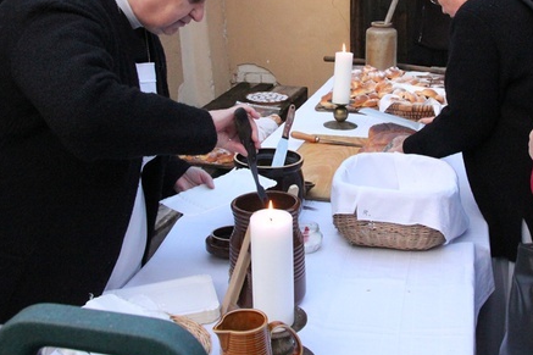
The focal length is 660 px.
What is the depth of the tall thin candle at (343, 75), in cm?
286.1
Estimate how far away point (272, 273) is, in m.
1.27
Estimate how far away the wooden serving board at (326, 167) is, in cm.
246.7
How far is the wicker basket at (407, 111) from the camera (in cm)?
301.6
